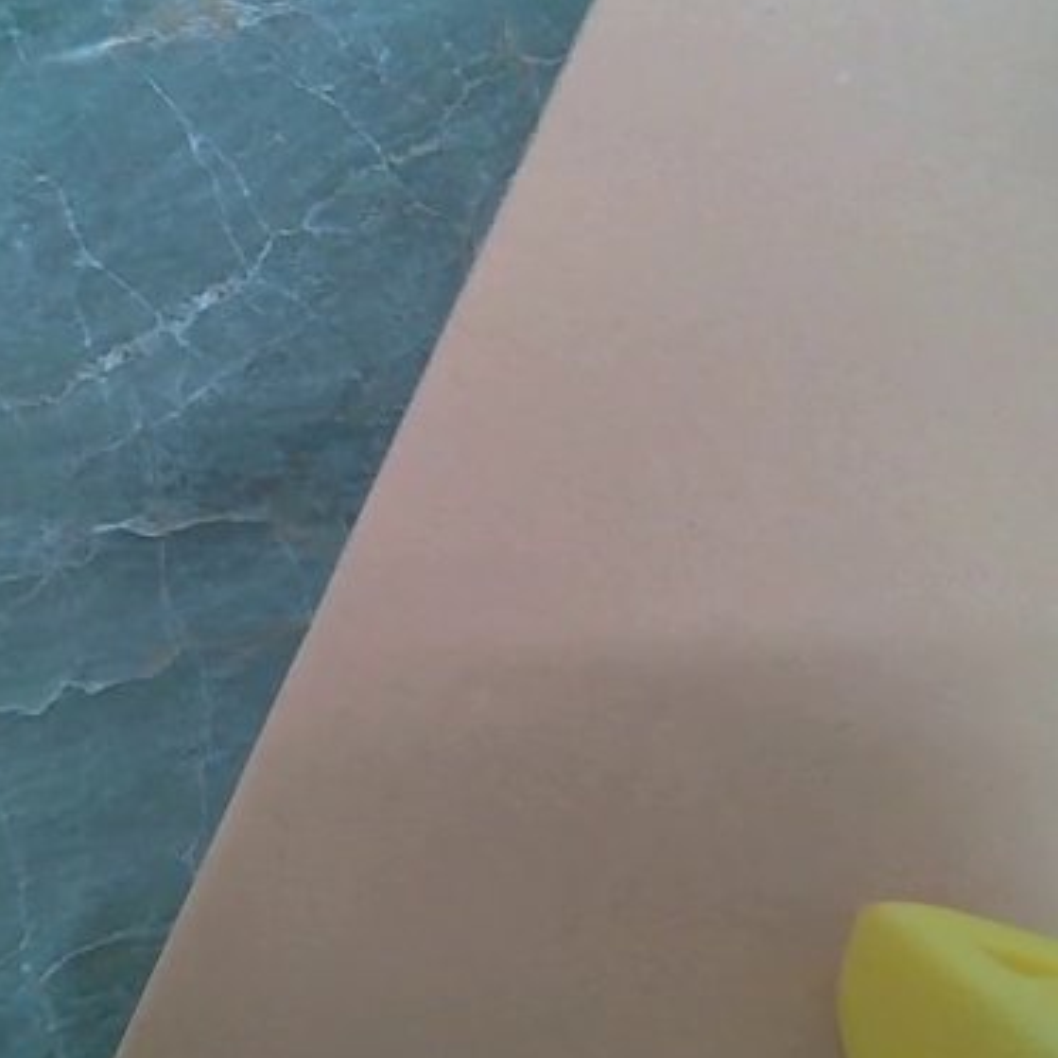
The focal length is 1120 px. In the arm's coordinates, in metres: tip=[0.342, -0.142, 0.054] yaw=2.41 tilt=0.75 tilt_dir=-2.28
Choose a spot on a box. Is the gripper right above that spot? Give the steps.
Box: pixel (818, 557)
Where the gripper would land: (383, 952)
Gap right in the picture ≈ 0.041 m
Gap up in the picture ≈ 0.035 m
Picture right, in the arm's axes = (cos(yaw), sin(yaw)) = (cos(2.41), sin(2.41)) = (-0.744, 0.668)
Picture up, in the arm's axes = (-sin(yaw), cos(yaw)) = (-0.668, -0.744)
Move = gap right * picture right + gap up * picture up = 0.041 * (-0.744, 0.668) + 0.035 * (-0.668, -0.744) = (-0.054, 0.001) m
Goal = tip + move = (0.342, -0.142) + (-0.054, 0.001) = (0.288, -0.141) m
Length of the move = sqrt((-0.054)^2 + 0.001^2) = 0.054 m
Lined up (within 0.02 m)? 0.054 >= 0.02, so no
